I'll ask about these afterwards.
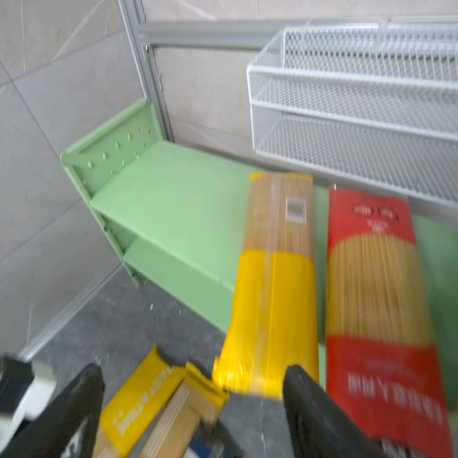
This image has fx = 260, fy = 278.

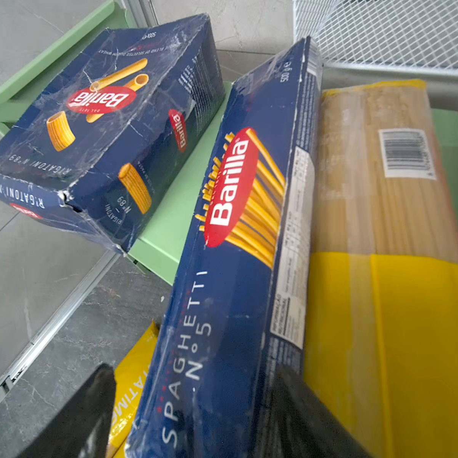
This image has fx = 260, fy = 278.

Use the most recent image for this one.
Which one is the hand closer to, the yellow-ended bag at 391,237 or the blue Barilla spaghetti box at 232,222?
blue Barilla spaghetti box

